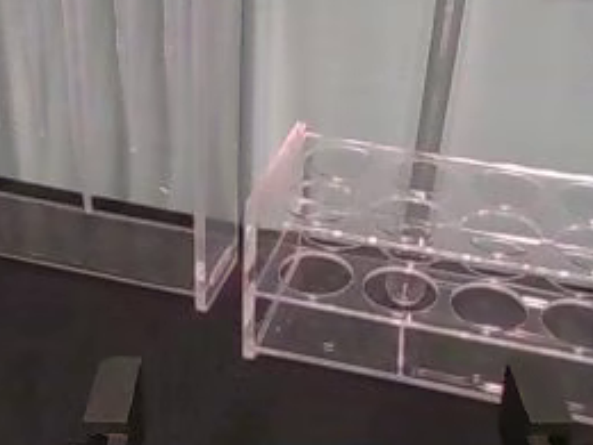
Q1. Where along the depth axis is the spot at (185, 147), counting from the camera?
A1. 457 millimeters

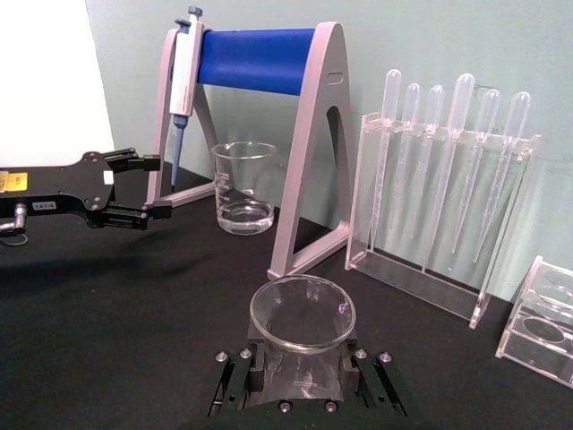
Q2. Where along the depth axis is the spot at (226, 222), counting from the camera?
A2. 512 millimeters

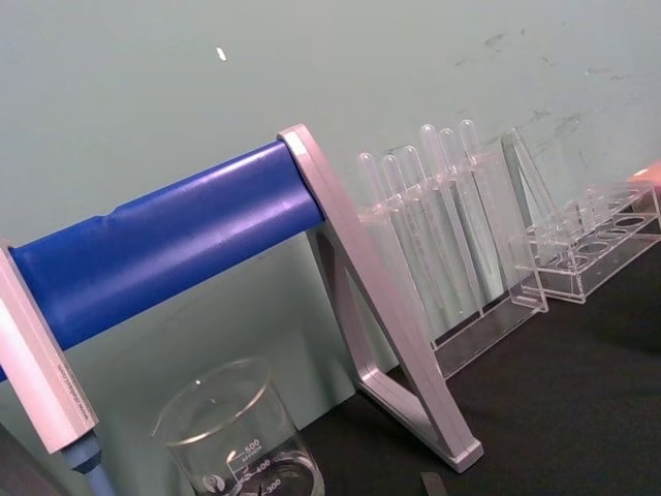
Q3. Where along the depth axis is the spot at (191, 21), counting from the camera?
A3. 346 millimeters

